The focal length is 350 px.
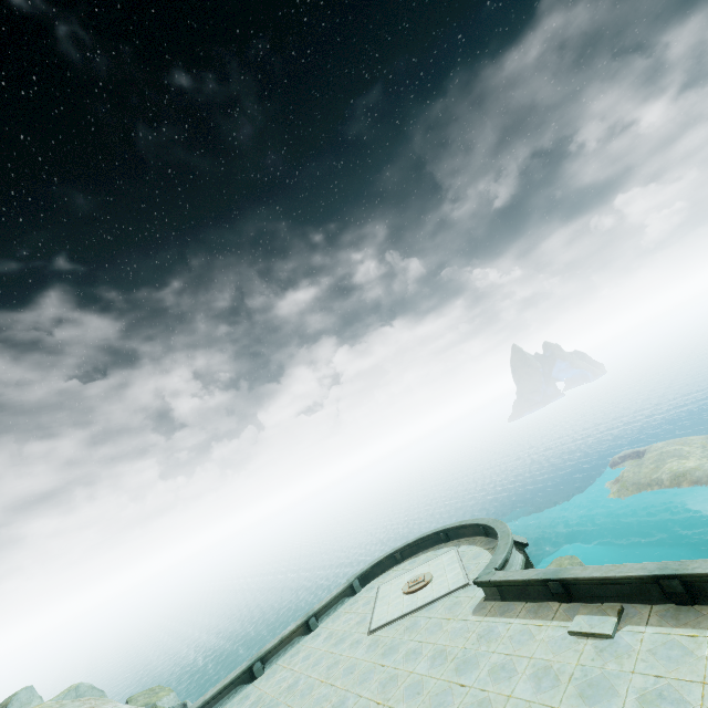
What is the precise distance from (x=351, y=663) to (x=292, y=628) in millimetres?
6623

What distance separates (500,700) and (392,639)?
7189 mm

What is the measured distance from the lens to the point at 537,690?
9.88 m

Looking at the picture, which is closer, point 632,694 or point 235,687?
point 632,694

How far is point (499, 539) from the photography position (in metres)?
18.5

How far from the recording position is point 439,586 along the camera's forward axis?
18.6 m

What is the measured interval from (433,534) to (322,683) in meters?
12.2

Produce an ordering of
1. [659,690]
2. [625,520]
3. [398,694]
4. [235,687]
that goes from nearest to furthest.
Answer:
[659,690], [398,694], [235,687], [625,520]

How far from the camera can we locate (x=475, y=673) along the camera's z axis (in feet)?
38.3

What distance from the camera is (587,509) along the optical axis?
149ft

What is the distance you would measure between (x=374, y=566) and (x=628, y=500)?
3550cm

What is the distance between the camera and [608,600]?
1173 cm

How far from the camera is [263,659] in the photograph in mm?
19781

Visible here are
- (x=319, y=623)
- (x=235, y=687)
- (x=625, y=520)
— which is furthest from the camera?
(x=625, y=520)

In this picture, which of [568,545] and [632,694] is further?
[568,545]

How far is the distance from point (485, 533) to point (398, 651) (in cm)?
961

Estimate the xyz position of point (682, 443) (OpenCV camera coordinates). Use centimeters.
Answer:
(4251, 1154, 4588)

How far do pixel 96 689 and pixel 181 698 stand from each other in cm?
7164

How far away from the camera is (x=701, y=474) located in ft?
123

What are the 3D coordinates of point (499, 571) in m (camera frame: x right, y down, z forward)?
(6.31, 9.43, 15.36)

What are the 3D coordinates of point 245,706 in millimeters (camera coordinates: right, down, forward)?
(-5233, 16920, 17000)

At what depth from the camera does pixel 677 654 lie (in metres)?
8.88

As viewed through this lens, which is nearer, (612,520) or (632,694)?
(632,694)
